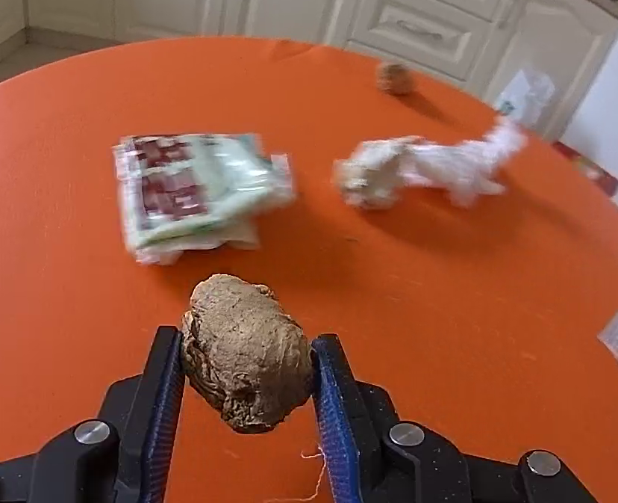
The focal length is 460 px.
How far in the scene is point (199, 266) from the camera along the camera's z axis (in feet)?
0.523

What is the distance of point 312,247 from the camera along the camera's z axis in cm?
18.0

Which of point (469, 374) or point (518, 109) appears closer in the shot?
point (469, 374)

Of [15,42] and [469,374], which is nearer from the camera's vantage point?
[469,374]

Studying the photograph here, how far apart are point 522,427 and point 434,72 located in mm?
1427

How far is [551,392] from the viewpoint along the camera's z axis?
16.3cm

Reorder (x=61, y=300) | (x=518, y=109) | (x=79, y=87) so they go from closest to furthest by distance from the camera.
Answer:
(x=61, y=300)
(x=79, y=87)
(x=518, y=109)

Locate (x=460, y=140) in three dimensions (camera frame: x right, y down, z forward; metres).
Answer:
(0.092, -0.065, 0.271)

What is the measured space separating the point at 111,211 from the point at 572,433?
0.194 m

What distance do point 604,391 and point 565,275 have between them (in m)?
0.064

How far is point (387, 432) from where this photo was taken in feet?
0.258

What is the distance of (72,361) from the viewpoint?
0.405ft

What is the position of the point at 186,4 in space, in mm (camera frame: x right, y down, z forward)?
(-376, -797, 1353)

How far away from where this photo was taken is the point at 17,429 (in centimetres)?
10.5

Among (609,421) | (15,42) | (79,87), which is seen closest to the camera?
(609,421)

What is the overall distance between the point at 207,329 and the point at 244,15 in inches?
58.29

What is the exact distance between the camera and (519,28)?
4.045 feet

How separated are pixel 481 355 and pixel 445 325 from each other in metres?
0.018

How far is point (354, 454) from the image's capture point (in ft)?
0.235

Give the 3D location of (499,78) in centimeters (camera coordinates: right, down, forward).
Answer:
(62.1, -53.4, 136.0)

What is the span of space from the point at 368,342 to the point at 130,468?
10.3 cm

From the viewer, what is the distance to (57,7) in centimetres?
139.2

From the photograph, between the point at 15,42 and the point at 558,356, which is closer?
the point at 558,356
